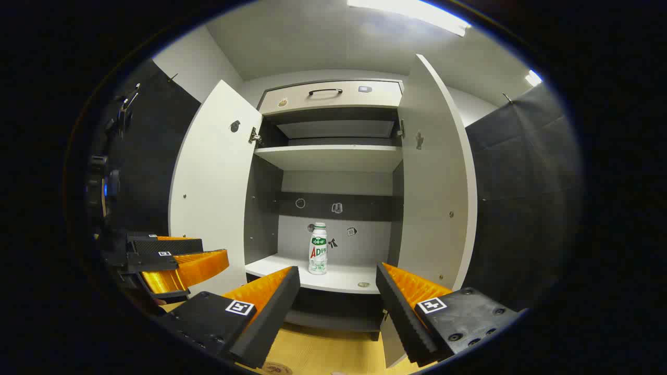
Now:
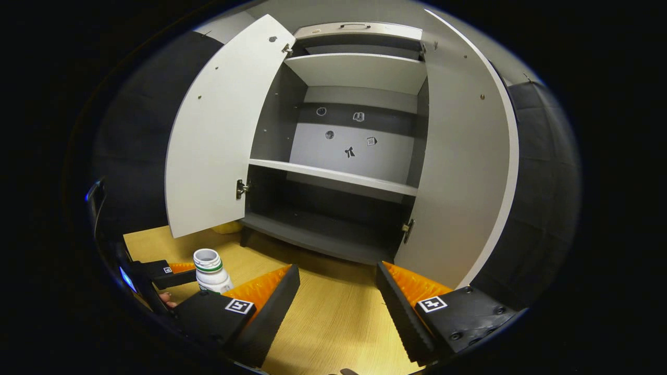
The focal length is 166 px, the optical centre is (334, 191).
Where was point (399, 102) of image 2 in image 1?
[375, 186]
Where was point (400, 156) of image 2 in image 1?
[379, 243]
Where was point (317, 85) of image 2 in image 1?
[291, 169]
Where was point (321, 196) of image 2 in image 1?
hidden
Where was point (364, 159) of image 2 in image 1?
[346, 249]
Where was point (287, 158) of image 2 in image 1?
[275, 252]
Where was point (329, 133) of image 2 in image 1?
[311, 226]
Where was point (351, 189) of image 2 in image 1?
hidden
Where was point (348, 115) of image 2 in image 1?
[327, 207]
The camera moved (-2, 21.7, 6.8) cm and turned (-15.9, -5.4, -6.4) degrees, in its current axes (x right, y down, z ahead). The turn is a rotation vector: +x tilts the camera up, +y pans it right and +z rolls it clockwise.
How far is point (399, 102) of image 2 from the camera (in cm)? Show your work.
Same point in image 1: (375, 186)
Lens distortion: too large to triangulate
Estimated depth ≈ 52.1 cm
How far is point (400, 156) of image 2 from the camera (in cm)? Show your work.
Same point in image 1: (379, 243)
Lens distortion: too large to triangulate
Estimated depth ≈ 55.5 cm
